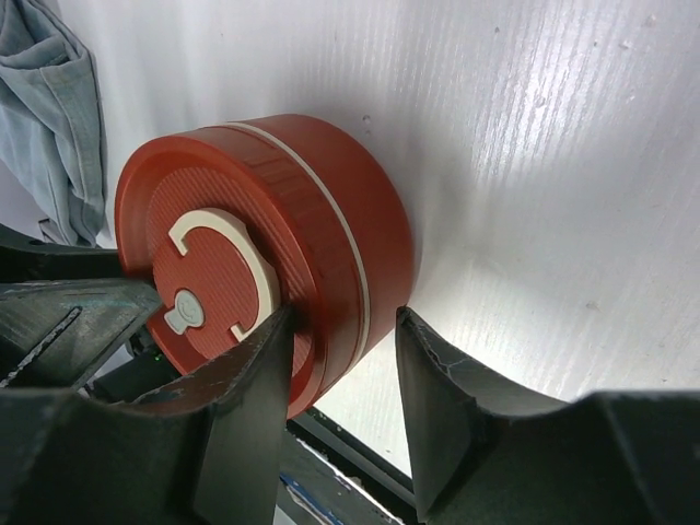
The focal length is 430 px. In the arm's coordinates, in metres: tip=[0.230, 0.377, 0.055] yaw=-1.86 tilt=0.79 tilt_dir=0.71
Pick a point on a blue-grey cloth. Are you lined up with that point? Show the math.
Blue-grey cloth: pixel (49, 106)
Spot straight below the gripper: (344, 312)
Gap right in the picture: about -0.282 m
Gap up in the picture: about 0.041 m
Picture right, in the arm's axes = (cos(yaw), sin(yaw)) = (cos(-1.86), sin(-1.86)) = (-0.285, -0.958)
Picture up, in the arm's axes = (-sin(yaw), cos(yaw)) = (0.958, -0.285)
Move = gap right * picture right + gap up * picture up = -0.282 * (-0.285, -0.958) + 0.041 * (0.958, -0.285) = (0.120, 0.258) m
Goal = tip + move = (0.230, 0.377) + (0.120, 0.258) = (0.350, 0.635) m
Length of the move = sqrt(0.120^2 + 0.258^2) = 0.285 m
Lined up (within 0.02 m)? 0.285 >= 0.02, so no
